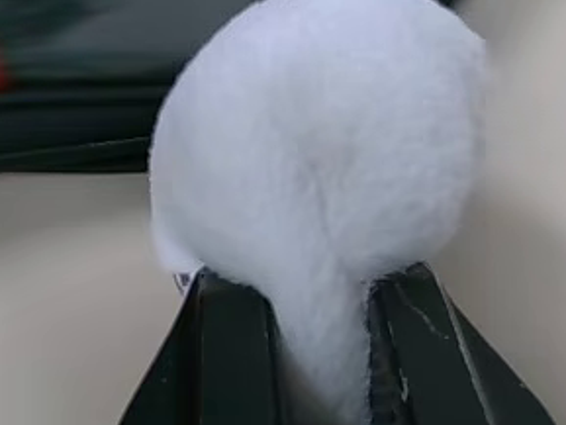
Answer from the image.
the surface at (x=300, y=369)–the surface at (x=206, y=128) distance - 2.6 cm
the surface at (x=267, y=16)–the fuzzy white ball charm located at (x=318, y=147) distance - 1.5 cm
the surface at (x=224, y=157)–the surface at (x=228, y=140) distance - 0.2 cm
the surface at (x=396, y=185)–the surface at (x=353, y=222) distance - 0.6 cm
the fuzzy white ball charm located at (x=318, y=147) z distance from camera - 7.8 cm
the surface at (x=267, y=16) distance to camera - 8.0 cm
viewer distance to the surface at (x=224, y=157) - 7.8 cm
